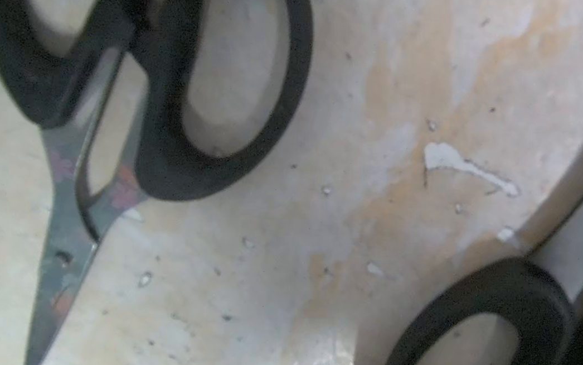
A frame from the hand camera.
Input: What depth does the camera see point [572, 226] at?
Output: 0.064 m
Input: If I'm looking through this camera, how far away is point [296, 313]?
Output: 0.085 m
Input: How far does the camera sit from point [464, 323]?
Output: 0.074 m
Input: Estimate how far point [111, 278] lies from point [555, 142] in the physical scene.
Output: 0.101 m
